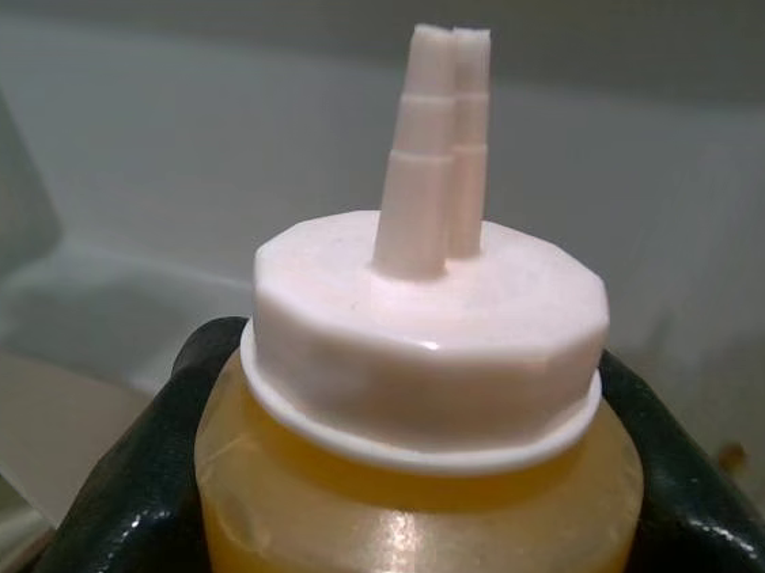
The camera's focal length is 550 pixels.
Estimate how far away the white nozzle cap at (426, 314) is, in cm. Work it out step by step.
True size ≈ 4.5 cm
Edges: (409, 470), (458, 30)
Size in the image = √((458 − 409)² + (470 − 30)²) = 443 px
Distance from the camera = focal length × true size ÷ size in the image = 550 × 4.5 ÷ 443 = 5.6 cm
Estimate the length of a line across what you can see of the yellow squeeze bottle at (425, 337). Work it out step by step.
True size ≈ 4.0 cm
Edges: (243, 337), (603, 337)
Size in the image = 603 − 243 = 360 px
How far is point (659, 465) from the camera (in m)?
0.061
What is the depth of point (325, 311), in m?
0.054
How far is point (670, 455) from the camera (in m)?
0.061
